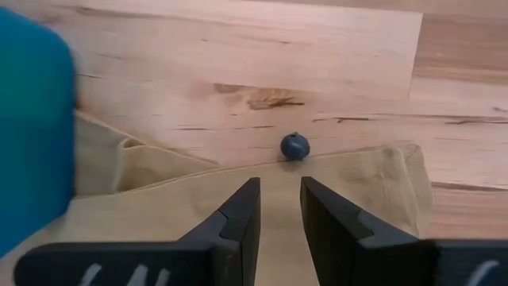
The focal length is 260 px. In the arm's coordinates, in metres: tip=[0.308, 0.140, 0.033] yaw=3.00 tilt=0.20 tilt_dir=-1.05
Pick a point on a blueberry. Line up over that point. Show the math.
Blueberry: pixel (294, 147)
Spot straight below the gripper: (286, 164)
Error right in the image ~ 0.005 m
Error up in the image ~ 0.011 m
Image right, in the arm's axes = (cos(yaw), sin(yaw)) = (cos(3.00), sin(3.00)) = (-0.990, 0.141)
Image up, in the arm's axes = (-sin(yaw), cos(yaw)) = (-0.141, -0.990)
Move = error right * image right + error up * image up = 0.005 * (-0.990, 0.141) + 0.011 * (-0.141, -0.990) = (-0.007, -0.010) m
New position = tip + move = (0.308, 0.140) + (-0.007, -0.010) = (0.301, 0.130) m
Length of the move = sqrt((-0.007)**2 + (-0.010)**2) = 0.012 m
Lined up to begin with (within 0.02 m)? 0.012 < 0.02, so yes
